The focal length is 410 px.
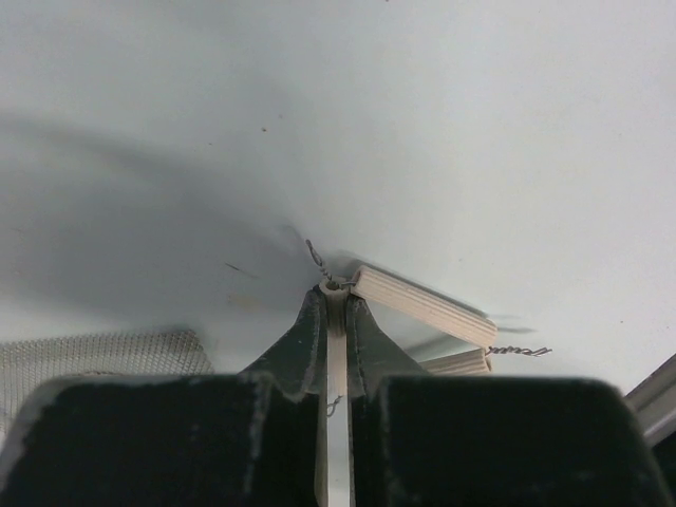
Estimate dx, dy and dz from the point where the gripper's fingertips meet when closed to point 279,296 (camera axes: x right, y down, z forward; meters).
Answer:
(-0.022, -0.002, 0.005)

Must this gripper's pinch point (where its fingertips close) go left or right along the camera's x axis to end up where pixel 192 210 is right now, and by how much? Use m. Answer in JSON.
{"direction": "left", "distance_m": 0.048}

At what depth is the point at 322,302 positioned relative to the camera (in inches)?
5.23

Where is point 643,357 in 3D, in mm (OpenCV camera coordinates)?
(124, 42, 168)

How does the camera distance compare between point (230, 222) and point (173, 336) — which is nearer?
point (230, 222)

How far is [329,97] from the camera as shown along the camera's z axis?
11.4 cm

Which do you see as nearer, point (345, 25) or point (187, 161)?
point (345, 25)

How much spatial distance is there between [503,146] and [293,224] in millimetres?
69

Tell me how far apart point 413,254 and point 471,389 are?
107mm

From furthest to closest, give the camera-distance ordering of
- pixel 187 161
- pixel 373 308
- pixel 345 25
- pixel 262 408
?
pixel 373 308, pixel 187 161, pixel 345 25, pixel 262 408

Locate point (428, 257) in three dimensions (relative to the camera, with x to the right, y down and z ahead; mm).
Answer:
(29, 0, 140)

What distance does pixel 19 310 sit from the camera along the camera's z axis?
16.2cm

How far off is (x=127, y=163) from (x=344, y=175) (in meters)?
0.067

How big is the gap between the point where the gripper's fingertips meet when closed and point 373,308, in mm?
13

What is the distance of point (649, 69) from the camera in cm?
10.7

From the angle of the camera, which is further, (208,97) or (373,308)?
(373,308)

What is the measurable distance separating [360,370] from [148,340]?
123 millimetres

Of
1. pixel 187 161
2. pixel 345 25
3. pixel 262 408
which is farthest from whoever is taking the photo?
pixel 187 161

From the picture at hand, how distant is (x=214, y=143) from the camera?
122 millimetres

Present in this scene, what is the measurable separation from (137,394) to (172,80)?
0.103 meters

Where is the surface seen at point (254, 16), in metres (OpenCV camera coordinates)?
(-0.022, -0.061, 0.103)

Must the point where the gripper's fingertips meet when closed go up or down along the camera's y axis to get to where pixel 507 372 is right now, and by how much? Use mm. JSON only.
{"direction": "down", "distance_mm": 32}

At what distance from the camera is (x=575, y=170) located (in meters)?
0.123

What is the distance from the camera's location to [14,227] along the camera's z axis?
5.51 inches

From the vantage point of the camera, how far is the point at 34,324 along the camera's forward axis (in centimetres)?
16.6

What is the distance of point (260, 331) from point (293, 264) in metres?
0.037

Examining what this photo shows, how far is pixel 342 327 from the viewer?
0.356 feet
